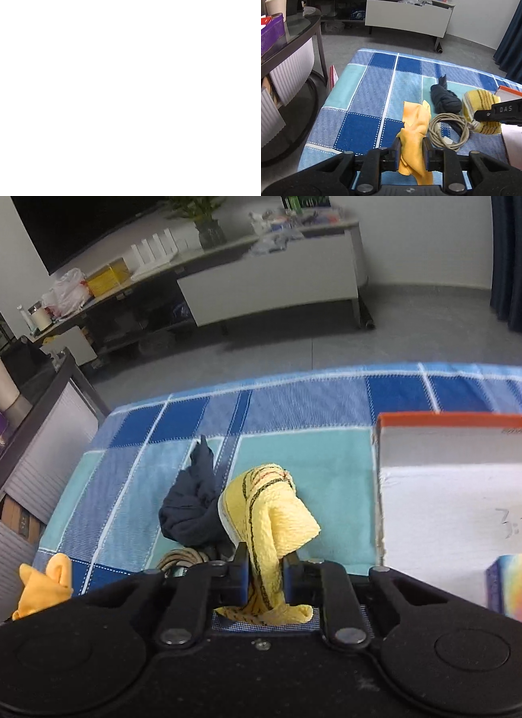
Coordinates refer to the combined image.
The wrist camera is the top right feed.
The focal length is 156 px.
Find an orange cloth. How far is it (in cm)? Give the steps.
Pixel: (416, 124)
Endpoints: (413, 103), (415, 179)
Span in the image = sqrt((415 - 413)**2 + (179 - 103)**2) = 76 px
Real span ~ 7.9 cm
Depth = focal length * real span / span in the image = 156 * 7.9 / 76 = 16.2 cm
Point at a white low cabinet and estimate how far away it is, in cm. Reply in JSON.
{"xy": [408, 18], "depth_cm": 98.6}
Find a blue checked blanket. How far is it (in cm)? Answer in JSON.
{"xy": [375, 93], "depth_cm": 28.4}
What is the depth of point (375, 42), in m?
1.216
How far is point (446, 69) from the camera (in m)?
0.394
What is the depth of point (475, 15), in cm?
132.2
